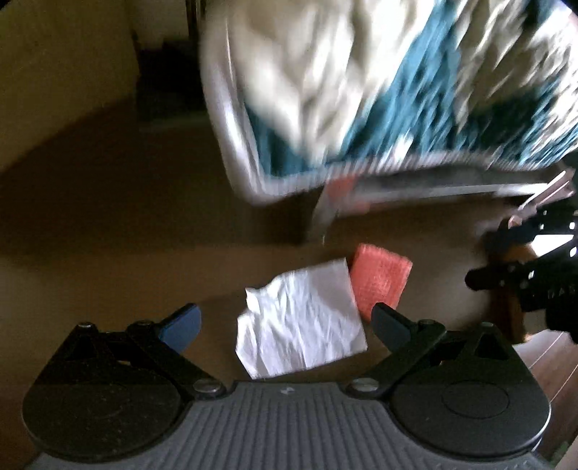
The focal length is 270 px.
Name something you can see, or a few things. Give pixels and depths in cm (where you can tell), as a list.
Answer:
- brown floor (108,224): 37.2 cm
- orange mesh scrap (379,280)
- crumpled white paper (302,333): 35.3 cm

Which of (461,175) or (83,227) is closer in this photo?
(461,175)

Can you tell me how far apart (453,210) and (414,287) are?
0.198m

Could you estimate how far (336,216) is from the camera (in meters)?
0.425

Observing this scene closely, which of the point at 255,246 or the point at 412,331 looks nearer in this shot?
the point at 412,331

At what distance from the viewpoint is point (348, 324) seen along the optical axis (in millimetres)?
366

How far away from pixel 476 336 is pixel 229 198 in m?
0.388

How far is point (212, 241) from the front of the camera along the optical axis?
1.266 ft

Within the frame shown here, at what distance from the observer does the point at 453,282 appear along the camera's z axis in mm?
410

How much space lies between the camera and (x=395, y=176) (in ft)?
0.935

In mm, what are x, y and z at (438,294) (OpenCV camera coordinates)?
(257, 85, 399)

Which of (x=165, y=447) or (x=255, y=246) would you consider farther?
(x=255, y=246)

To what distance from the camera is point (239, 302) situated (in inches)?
14.17

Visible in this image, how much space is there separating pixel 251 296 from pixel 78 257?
295mm

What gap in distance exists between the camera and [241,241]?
392 mm

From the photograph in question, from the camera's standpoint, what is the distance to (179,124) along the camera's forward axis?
17.99 inches

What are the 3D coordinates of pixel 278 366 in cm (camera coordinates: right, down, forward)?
(-1.0, 16.3, 33.2)

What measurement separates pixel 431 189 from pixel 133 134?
0.525 metres
